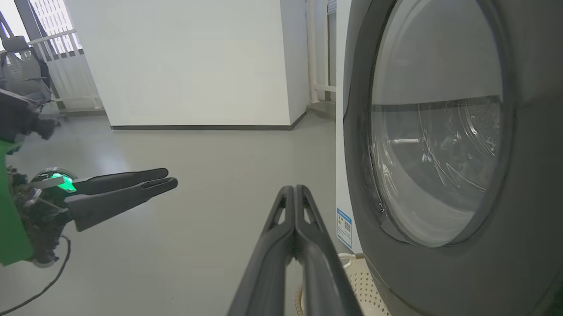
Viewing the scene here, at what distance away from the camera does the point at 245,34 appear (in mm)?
1415

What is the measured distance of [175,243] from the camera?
763mm

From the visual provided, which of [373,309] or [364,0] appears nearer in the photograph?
[364,0]

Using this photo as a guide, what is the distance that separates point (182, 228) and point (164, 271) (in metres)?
0.176

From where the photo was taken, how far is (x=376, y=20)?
1.161 feet

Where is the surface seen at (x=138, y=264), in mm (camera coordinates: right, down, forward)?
(-411, 308, 701)

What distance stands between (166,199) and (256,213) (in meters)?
0.410

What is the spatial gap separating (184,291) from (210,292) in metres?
0.070

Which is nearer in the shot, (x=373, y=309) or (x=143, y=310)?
(x=373, y=309)

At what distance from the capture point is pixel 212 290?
1.970 ft

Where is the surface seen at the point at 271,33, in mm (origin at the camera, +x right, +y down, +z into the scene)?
(-58, -721, 1374)

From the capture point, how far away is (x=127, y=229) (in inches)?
33.22

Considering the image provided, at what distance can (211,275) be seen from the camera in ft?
2.102

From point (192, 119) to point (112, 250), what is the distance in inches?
44.91

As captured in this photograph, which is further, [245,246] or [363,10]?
[245,246]

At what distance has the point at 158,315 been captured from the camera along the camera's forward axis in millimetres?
567

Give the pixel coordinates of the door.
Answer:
[537, 173]

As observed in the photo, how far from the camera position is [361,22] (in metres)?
0.385

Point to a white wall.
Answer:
(178, 51)
